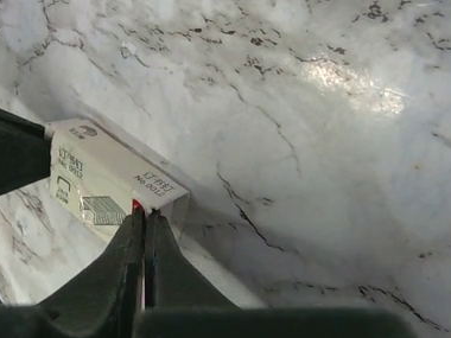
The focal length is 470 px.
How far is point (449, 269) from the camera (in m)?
0.098
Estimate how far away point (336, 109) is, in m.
0.106
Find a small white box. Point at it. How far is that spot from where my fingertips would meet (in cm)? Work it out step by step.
Where the fingertips would meet: pixel (147, 225), depth ≈ 14.9 cm
Small white box: pixel (99, 178), depth ≈ 15.3 cm
Forward = object depth − fingertip depth = 15.3 − 14.9 = 0.4 cm
Right of the fingertips ≈ -1.6 cm
Down from the fingertips ≈ -1.5 cm
Total distance = √(forward² + right² + down²) = √(0.4² + (-1.6)² + (-1.5)²) = 2.2 cm
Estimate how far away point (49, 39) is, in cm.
18.3
